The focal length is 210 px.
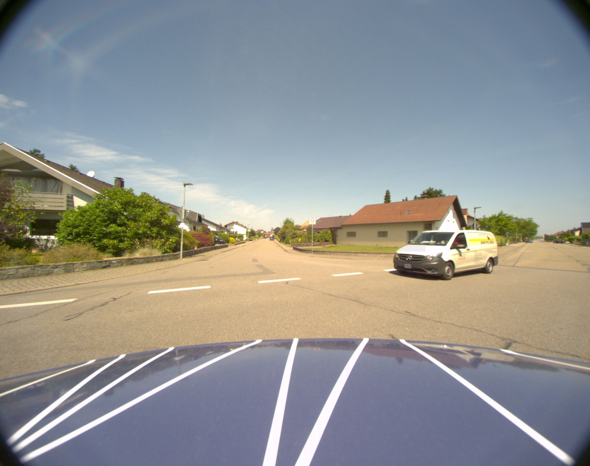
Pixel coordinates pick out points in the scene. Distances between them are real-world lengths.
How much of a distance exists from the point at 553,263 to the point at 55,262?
28477 mm

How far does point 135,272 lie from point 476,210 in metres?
28.7

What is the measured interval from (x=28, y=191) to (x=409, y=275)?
870 inches

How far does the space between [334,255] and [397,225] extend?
59.7 feet

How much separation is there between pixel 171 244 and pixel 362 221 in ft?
88.9

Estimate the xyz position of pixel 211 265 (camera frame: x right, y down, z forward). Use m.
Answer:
(-4.78, 1.72, 11.68)

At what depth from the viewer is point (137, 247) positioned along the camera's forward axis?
13.2m

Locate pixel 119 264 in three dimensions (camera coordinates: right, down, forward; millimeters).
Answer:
(-8401, 1409, 9872)

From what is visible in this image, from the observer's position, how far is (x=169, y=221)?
1479 cm

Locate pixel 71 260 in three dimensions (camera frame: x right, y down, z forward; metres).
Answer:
(-10.28, 1.16, 9.50)

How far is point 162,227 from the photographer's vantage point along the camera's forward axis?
14.7 metres

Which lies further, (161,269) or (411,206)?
(411,206)

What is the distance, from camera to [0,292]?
6.15 metres

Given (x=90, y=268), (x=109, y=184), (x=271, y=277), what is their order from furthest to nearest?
(x=109, y=184)
(x=90, y=268)
(x=271, y=277)

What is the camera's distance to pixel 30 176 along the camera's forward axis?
14.9 m

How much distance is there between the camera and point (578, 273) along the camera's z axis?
996 centimetres

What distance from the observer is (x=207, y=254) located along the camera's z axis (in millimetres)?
18140

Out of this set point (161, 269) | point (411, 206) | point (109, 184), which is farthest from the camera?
point (411, 206)

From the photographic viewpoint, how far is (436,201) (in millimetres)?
30562

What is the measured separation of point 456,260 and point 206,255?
1681 centimetres

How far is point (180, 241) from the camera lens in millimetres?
16207

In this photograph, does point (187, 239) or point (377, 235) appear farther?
point (377, 235)

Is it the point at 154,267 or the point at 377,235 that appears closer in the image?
the point at 154,267
